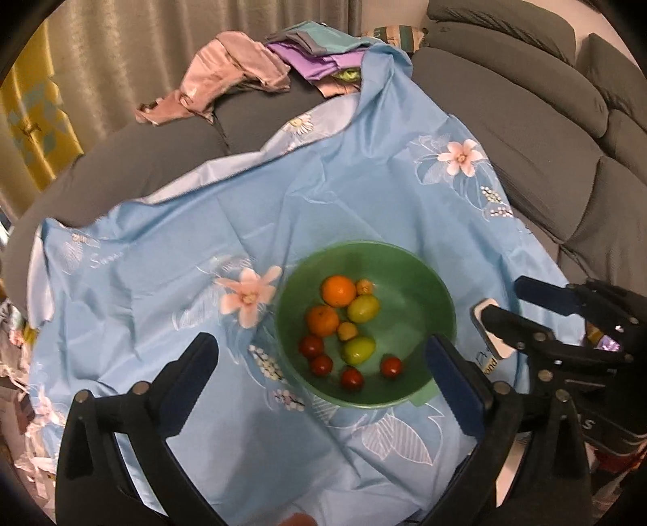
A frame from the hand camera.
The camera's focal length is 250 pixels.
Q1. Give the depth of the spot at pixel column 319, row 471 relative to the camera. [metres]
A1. About 0.207 metres

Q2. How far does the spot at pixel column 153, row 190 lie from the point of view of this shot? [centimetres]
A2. About 42.8 centimetres

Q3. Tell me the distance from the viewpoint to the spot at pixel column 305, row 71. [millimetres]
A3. About 449 millimetres

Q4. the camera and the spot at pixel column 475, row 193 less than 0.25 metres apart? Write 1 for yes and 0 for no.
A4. 0

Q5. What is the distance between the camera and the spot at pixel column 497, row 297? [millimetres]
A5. About 353 millimetres

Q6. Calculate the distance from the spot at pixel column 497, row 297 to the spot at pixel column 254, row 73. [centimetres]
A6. About 66.0 centimetres

